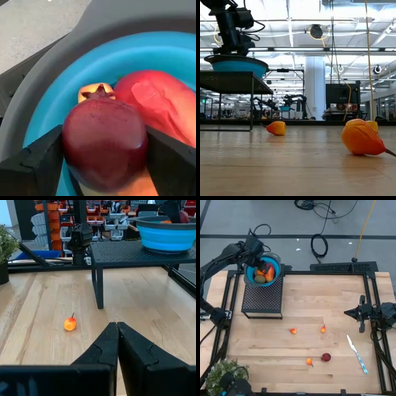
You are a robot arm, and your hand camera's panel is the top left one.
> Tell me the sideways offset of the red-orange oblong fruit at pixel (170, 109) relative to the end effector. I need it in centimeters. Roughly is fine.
4 centimeters right
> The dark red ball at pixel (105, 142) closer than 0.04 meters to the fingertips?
yes
